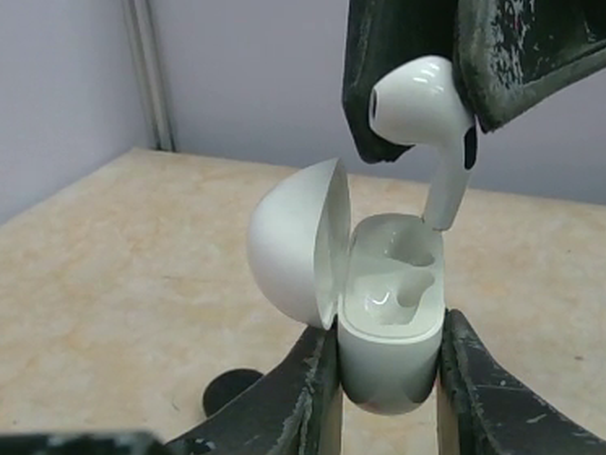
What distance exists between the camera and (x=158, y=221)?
727mm

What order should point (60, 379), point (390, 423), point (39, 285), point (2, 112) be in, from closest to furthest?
point (390, 423), point (60, 379), point (39, 285), point (2, 112)

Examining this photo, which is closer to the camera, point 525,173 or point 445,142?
point 445,142

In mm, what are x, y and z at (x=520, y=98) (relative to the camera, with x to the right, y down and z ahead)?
(35, -21, 100)

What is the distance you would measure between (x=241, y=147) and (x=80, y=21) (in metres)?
0.25

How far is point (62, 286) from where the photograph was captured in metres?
0.62

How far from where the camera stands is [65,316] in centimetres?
57.8

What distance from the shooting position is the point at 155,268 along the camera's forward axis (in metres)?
0.64

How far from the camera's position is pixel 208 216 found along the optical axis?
0.73 meters

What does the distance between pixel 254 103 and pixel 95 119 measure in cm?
20.5

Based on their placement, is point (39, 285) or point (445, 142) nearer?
point (445, 142)

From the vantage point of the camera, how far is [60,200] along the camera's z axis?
0.79 m

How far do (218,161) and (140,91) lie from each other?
169 millimetres

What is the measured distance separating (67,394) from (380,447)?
23.7cm

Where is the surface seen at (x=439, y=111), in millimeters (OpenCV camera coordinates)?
(21, -18, 95)

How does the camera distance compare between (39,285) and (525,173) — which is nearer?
(39,285)

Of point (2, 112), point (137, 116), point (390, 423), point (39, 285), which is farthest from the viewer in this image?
point (137, 116)

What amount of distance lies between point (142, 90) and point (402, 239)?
33.61 inches

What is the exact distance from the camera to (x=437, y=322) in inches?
4.54

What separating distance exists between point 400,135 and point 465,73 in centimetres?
1.4

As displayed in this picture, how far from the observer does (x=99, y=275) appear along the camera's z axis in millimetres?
633

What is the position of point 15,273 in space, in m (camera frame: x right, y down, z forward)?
(-0.274, 0.045, 0.648)

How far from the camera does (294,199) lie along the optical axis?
4.77 inches
